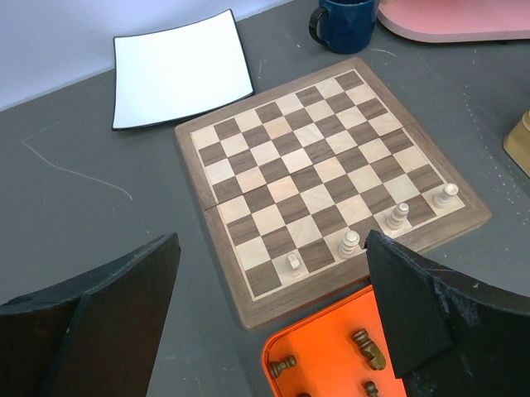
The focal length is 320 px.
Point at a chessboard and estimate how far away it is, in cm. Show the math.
Location: (308, 161)
Opposite edges: (209, 229), (427, 134)
Span in pixels = sqrt((427 - 209)**2 + (229 - 134)**2) = 238 px
True span ~ 28.8 cm
Distance from the camera = focal length * true span / span in pixels = 320 * 28.8 / 238 = 38.7 cm
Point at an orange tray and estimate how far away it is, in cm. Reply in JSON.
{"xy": [332, 368], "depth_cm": 31.3}
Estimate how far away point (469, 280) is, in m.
0.088
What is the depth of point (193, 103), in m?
0.479
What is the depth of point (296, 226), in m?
0.362
